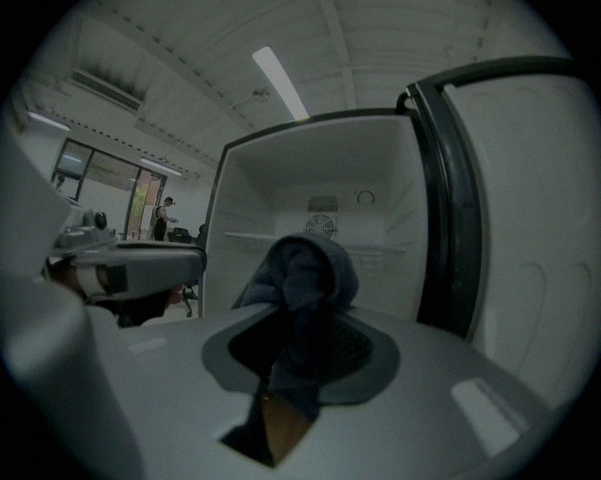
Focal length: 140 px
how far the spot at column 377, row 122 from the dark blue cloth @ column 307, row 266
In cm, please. roughly 24 centimetres
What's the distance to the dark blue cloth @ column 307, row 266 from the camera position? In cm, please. roughly 10 centimetres
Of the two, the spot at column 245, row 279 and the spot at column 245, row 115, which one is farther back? the spot at column 245, row 115
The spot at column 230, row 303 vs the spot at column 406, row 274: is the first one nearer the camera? no
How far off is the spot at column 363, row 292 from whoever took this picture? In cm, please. roughly 33 centimetres
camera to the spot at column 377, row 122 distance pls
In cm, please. roughly 17 centimetres
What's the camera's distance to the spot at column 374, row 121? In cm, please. roughly 17 centimetres
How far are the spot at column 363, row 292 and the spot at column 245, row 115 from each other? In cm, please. roughly 279 centimetres
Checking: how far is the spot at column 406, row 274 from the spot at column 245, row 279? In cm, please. roughly 37 centimetres
